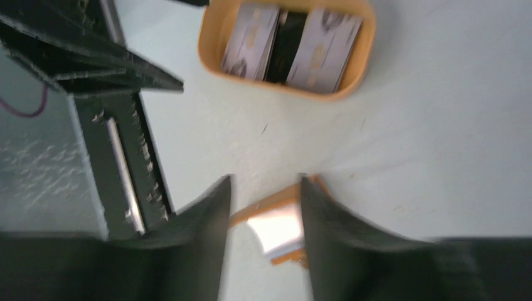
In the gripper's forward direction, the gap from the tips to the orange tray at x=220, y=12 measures 24.6 centimetres.
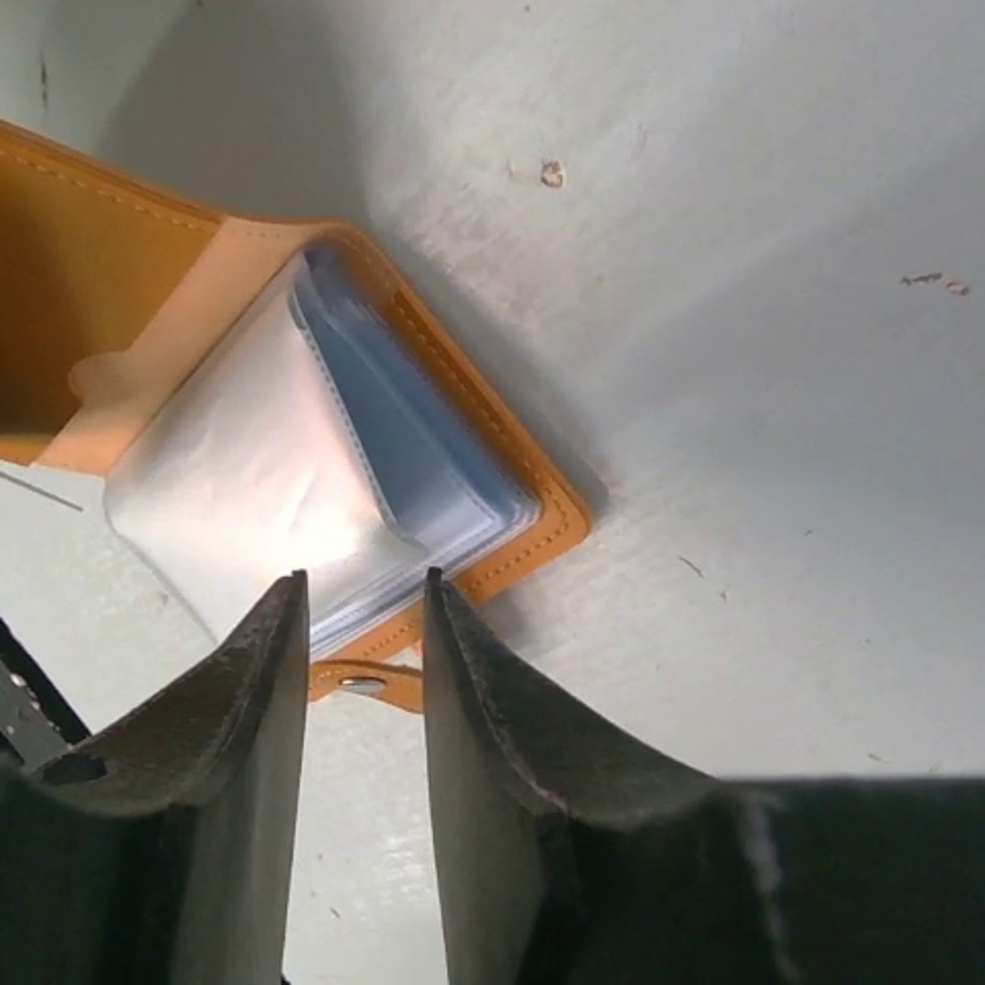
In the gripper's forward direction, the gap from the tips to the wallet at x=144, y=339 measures 5.1 centimetres.
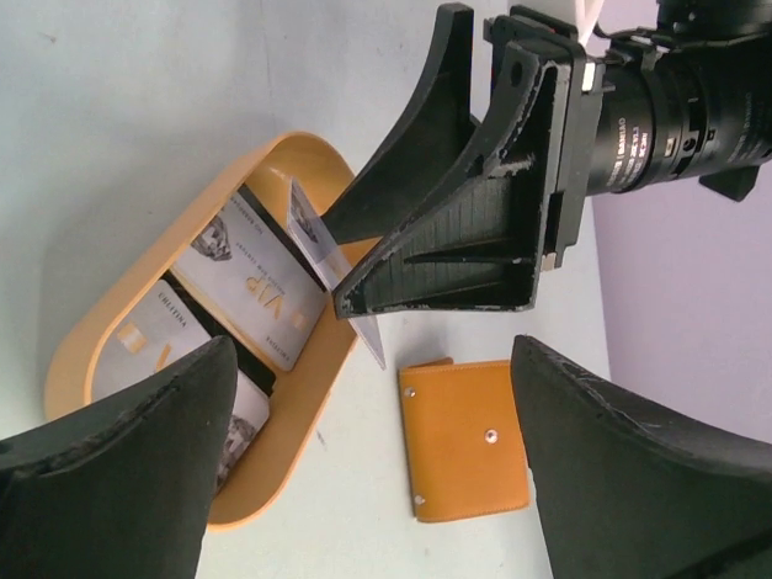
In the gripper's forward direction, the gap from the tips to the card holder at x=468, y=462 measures 5.6 centimetres.
